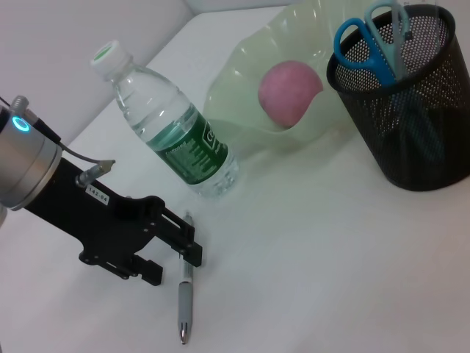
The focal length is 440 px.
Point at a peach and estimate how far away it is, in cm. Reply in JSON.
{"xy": [288, 93], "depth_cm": 42.8}
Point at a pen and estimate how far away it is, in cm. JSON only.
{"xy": [184, 295], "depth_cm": 38.8}
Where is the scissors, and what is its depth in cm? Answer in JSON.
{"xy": [365, 45], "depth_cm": 32.1}
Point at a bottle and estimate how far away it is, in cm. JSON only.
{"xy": [167, 127], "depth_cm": 40.7}
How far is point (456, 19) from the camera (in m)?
0.43
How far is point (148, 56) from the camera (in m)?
0.89
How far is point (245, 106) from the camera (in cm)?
50.9
